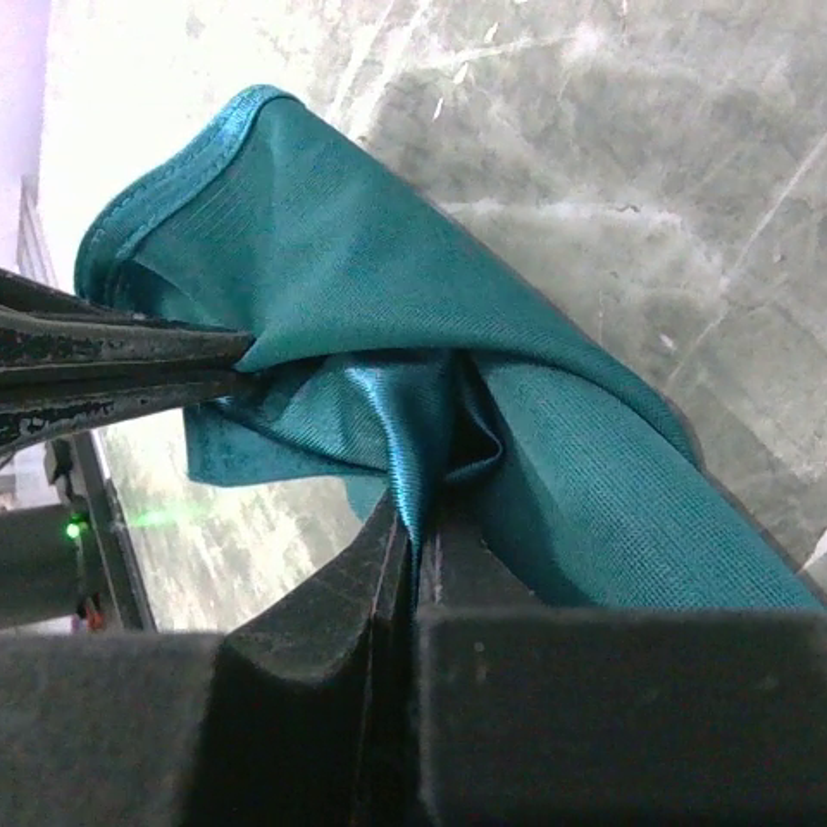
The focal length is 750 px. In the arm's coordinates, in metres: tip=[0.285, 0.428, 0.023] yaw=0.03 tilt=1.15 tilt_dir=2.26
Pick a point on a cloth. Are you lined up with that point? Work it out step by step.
Cloth: at (436, 386)
Where the gripper would land if lowered straight down: (429, 503)
Offset right in the picture ≈ 0.020 m
Offset up in the picture ≈ 0.024 m
Picture right, in the arm's axes = (cos(yaw), sin(yaw)) = (cos(0.03), sin(0.03)) = (1.000, 0.030)
Picture up, in the arm's axes = (-sin(yaw), cos(yaw)) = (-0.030, 1.000)
Move = offset right × picture right + offset up × picture up = 0.020 × (1.000, 0.030) + 0.024 × (-0.030, 1.000) = (0.019, 0.025) m
Goal = tip + move = (0.285, 0.428) + (0.019, 0.025) = (0.304, 0.453) m
Distance to move = √(0.019² + 0.025²) = 0.031 m
Lined up (within 0.02 m)? 0.031 ≥ 0.02, so no
